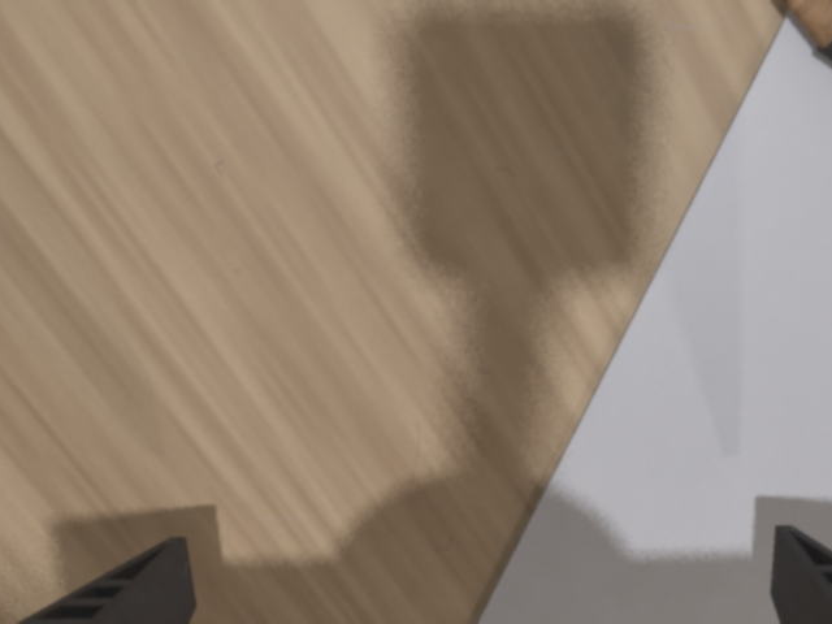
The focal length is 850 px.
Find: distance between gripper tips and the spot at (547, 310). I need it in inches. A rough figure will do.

The distance separating the spot at (547, 310) from the fingertips is 2 inches.

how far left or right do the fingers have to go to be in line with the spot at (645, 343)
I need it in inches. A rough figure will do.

Centering the tool tip on the spot at (645, 343) calls for a sideways translation of 1 inch right.

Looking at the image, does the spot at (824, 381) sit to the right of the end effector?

Yes

